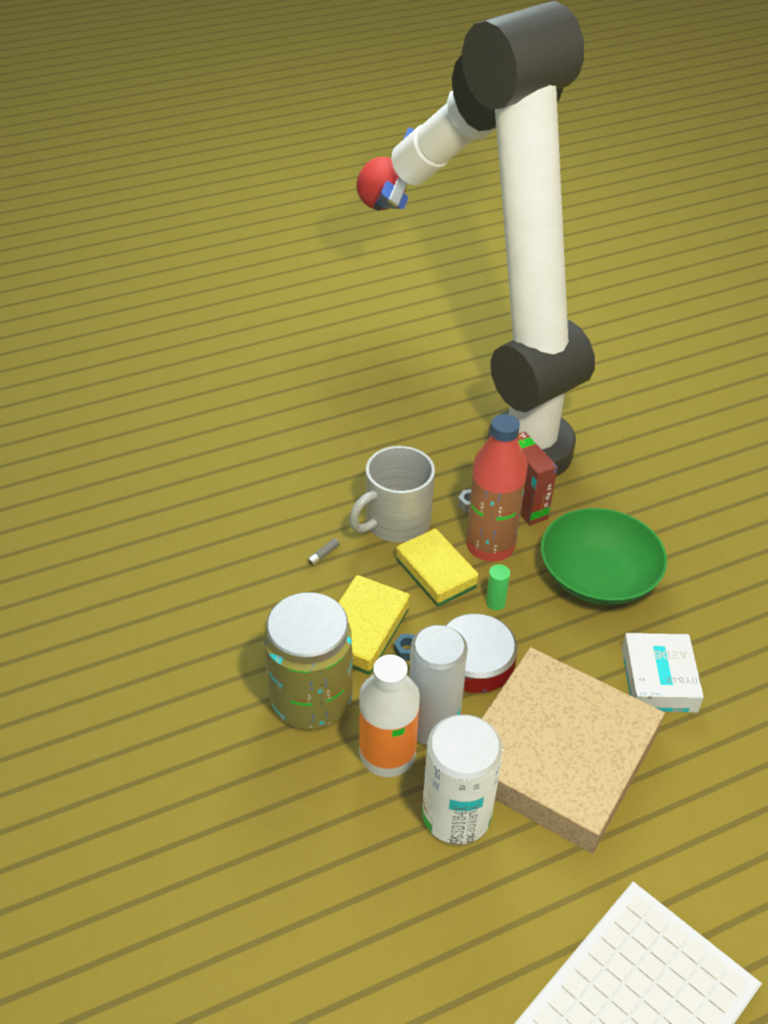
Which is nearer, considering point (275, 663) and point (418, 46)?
point (275, 663)

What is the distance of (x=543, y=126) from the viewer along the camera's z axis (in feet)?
3.65

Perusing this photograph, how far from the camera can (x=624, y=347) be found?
1558 mm

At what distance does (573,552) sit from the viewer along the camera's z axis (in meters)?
1.26

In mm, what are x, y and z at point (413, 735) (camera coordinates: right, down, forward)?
(28, 213, 1029)

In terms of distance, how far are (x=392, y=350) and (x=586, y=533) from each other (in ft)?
1.43

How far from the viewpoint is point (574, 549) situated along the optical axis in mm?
1267

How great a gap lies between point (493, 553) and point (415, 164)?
483 millimetres

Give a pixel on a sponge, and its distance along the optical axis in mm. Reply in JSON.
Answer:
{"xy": [437, 567], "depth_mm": 1220}

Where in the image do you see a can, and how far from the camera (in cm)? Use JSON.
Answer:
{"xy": [438, 675], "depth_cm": 99.4}

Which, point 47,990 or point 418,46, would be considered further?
point 418,46

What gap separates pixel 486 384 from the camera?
1.49 meters

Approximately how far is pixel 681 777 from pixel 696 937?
0.550 feet

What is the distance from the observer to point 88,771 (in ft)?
3.47

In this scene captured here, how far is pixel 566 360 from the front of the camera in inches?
49.57

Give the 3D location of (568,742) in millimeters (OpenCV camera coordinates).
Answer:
(179, 223, 1046)

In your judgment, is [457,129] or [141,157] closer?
[457,129]

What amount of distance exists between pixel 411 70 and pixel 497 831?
66.97 inches

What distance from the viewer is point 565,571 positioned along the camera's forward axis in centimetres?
124.5
